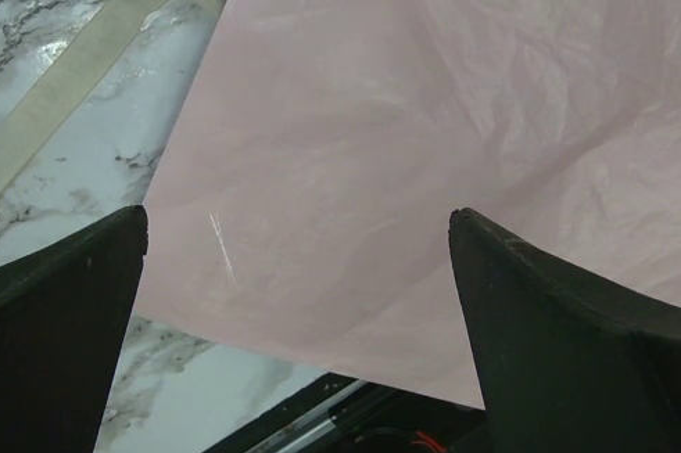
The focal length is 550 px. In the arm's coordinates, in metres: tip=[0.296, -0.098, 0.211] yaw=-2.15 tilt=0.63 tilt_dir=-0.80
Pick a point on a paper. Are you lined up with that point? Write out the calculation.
Paper: pixel (436, 46)
Where the gripper would land if lowered straight down: (257, 100)
Offset right in the picture ≈ 0.113 m
Offset up in the picture ≈ 0.031 m
Picture right, in the arm's axes = (cos(yaw), sin(yaw)) = (cos(-2.15), sin(-2.15)) = (-0.547, -0.837)
Picture up, in the arm's axes = (-sin(yaw), cos(yaw)) = (0.837, -0.547)
Move = offset right × picture right + offset up × picture up = 0.113 × (-0.547, -0.837) + 0.031 × (0.837, -0.547) = (-0.036, -0.112) m
New position = tip + move = (0.296, -0.098) + (-0.036, -0.112) = (0.260, -0.210) m
Length of the move = √((-0.036)² + (-0.112)²) = 0.118 m
Lined up (within 0.02 m)? 0.118 ≥ 0.02, so no
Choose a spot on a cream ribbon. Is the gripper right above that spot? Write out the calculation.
Cream ribbon: pixel (100, 43)
Where the gripper would land if lowered straight down: (257, 100)
Offset right in the picture ≈ -0.089 m
Offset up in the picture ≈ 0.035 m
Picture right, in the arm's axes = (cos(yaw), sin(yaw)) = (cos(-2.15), sin(-2.15)) = (-0.547, -0.837)
Picture up, in the arm's axes = (-sin(yaw), cos(yaw)) = (0.837, -0.547)
Move = offset right × picture right + offset up × picture up = -0.089 × (-0.547, -0.837) + 0.035 × (0.837, -0.547) = (0.078, 0.055) m
New position = tip + move = (0.296, -0.098) + (0.078, 0.055) = (0.374, -0.043) m
Length of the move = √(0.078² + 0.055²) = 0.095 m
Lined up (within 0.02 m)? 0.095 ≥ 0.02, so no
